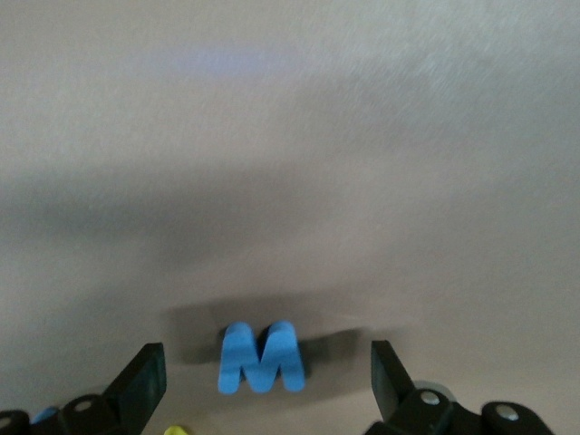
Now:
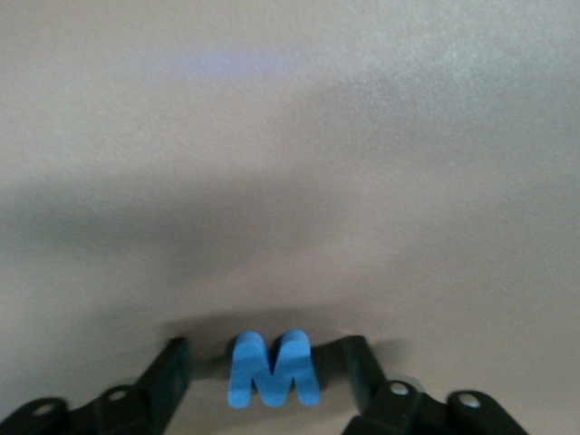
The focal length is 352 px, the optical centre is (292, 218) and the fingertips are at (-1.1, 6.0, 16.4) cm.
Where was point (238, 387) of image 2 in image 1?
[228, 374]
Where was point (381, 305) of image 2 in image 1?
[372, 294]
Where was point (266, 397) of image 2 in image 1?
[254, 383]
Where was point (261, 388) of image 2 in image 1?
[249, 375]
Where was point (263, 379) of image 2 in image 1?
[251, 367]
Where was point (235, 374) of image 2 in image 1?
[224, 363]
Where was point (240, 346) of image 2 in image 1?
[229, 336]
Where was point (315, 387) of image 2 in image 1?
[301, 374]
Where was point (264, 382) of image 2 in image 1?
[252, 370]
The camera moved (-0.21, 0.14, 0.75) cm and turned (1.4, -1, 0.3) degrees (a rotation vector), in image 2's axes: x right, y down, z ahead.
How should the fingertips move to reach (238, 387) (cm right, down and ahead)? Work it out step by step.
Same point in image 1: (228, 374)
Lens distortion: small
With the camera's turn undone = (228, 374) rotated by (-1.4, 1, -0.3) degrees = (234, 384)
Parallax in x = 234 - 238 = -4 px, too small to triangulate
Depth by eye ≈ 14.6 cm
Right of the camera = (x - centre x) · depth / focal length = (238 - 292) · 14.6 / 352 = -2.2 cm
Down from the camera = (y - centre y) · depth / focal length = (387 - 218) · 14.6 / 352 = 7.0 cm
From the fingertips = (right, down, depth) - fingertips = (-2.2, 7.0, 14.6) - (-1.1, 6.0, 16.4) = (-1.1, 1.0, -1.8) cm
Between the fingers? yes
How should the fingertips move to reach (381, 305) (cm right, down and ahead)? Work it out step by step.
Same point in image 1: (372, 294)
Lens distortion: small, but there's too little parallax to triangulate reliably
Depth by eye ≈ 14.6 cm
Right of the camera = (x - centre x) · depth / focal length = (381 - 292) · 14.6 / 352 = 3.7 cm
Down from the camera = (y - centre y) · depth / focal length = (305 - 218) · 14.6 / 352 = 3.6 cm
From the fingertips = (right, down, depth) - fingertips = (3.7, 3.6, 14.6) - (-1.1, 6.0, 16.4) = (4.8, -2.4, -1.8) cm
Between the fingers? no
